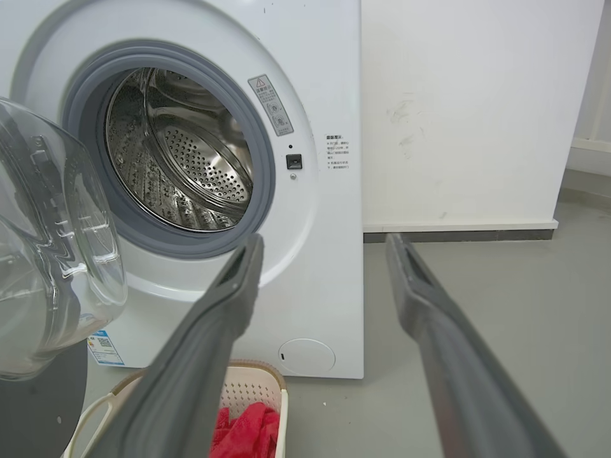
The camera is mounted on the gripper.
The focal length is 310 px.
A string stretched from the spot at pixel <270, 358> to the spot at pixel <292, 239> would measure 0.280m.
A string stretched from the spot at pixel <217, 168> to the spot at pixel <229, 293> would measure 0.846m.
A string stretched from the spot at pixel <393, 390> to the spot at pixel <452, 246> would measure 0.620m.
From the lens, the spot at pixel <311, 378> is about 0.689m away.
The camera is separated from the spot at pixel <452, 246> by 1.090m.
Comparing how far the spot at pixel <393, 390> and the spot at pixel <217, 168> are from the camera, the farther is the spot at pixel <217, 168>.
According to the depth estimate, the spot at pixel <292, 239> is 0.520m from the camera.
